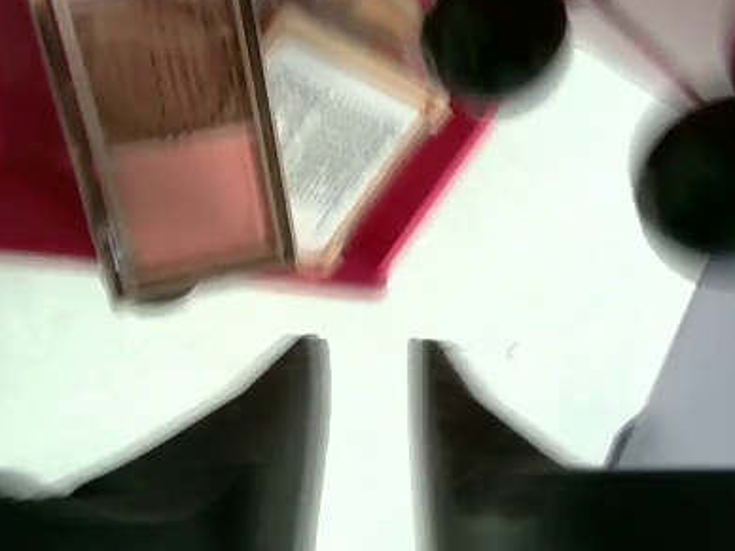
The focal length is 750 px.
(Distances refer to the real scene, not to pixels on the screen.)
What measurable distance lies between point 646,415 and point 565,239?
0.403 m

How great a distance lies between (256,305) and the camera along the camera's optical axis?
0.303m

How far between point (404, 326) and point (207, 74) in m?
0.229

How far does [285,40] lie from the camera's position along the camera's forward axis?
17.9cm

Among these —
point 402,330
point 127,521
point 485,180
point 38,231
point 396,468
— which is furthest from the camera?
point 396,468

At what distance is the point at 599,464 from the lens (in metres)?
0.082

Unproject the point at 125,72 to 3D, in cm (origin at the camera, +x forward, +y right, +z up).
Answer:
(16.5, -5.3, 4.5)

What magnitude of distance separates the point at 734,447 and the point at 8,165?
658 mm

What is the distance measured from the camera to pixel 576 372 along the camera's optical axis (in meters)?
0.568

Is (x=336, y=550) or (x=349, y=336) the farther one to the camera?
(x=336, y=550)

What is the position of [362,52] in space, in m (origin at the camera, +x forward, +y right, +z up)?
(0.196, -0.001, 0.059)

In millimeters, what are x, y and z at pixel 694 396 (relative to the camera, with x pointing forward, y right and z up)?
(676, 302, -112)

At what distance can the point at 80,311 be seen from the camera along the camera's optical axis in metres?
0.252

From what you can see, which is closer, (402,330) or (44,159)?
(44,159)

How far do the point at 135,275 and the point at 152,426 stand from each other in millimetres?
92

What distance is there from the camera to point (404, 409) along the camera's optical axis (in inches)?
17.12

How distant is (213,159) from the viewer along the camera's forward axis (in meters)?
0.176

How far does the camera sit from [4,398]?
0.838 feet

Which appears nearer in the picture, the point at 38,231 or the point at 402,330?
the point at 38,231

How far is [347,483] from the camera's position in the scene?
44.7cm

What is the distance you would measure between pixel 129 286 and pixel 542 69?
109 millimetres

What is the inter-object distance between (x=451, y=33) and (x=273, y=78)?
5.8 centimetres

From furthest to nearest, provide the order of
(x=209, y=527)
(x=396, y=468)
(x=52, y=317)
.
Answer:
(x=396, y=468) > (x=52, y=317) > (x=209, y=527)
